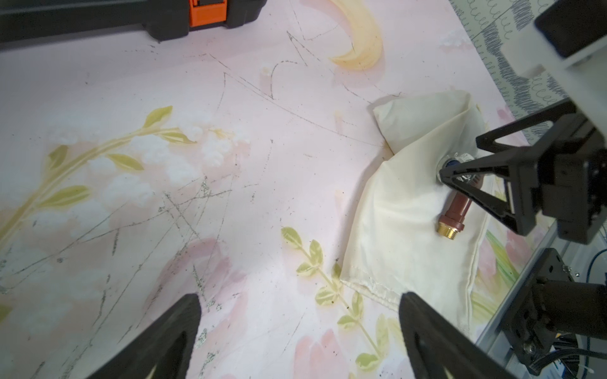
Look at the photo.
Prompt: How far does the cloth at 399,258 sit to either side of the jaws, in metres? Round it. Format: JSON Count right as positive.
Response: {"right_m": 0.12}

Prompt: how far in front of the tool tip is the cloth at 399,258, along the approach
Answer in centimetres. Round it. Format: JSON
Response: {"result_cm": 13}

